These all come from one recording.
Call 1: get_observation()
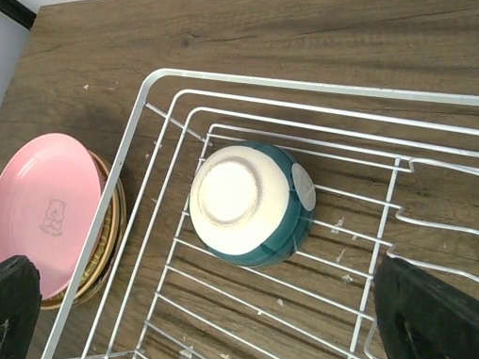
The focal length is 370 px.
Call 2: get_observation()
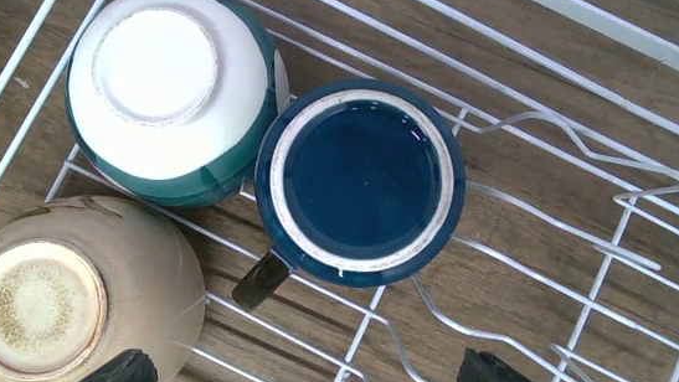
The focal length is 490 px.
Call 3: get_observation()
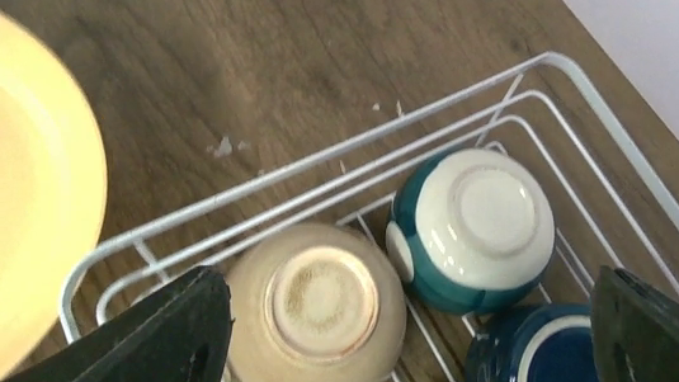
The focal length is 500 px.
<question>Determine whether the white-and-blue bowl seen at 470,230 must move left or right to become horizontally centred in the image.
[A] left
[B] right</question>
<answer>A</answer>
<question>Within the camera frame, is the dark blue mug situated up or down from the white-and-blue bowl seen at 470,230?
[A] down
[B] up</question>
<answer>A</answer>
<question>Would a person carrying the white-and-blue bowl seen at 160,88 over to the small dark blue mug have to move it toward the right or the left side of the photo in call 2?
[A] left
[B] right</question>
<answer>B</answer>
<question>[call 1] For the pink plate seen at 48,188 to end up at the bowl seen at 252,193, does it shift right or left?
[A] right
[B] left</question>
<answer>A</answer>
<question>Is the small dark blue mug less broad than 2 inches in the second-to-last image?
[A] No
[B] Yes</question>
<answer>A</answer>
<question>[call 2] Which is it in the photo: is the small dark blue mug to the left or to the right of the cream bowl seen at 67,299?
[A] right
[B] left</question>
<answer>A</answer>
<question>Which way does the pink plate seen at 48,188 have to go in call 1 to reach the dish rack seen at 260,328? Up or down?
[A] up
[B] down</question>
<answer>B</answer>
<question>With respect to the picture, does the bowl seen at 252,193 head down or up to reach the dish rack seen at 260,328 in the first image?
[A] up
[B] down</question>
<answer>B</answer>
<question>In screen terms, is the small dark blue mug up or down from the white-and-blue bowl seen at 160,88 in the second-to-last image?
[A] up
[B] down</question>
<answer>B</answer>
